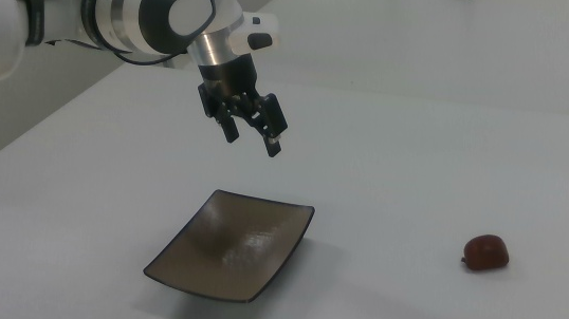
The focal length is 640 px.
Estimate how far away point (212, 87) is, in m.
0.890
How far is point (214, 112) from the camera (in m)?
0.989
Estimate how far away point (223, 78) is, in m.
0.877
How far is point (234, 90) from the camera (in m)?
0.888
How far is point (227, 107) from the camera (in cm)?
94.6
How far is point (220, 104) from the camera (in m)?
0.937
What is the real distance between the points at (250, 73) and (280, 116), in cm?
7.5
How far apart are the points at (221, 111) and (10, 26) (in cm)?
40.5
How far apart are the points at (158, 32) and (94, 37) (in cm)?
10.2
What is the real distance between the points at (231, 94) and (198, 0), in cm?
16.6
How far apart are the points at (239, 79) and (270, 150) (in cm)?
12.2
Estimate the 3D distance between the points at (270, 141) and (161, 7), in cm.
27.9
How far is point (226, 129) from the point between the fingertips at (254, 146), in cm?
5.1
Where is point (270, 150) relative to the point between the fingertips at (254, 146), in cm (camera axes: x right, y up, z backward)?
2.9, -0.5, 4.3
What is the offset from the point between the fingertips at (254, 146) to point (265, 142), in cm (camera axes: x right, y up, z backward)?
2.3, 0.8, 5.0
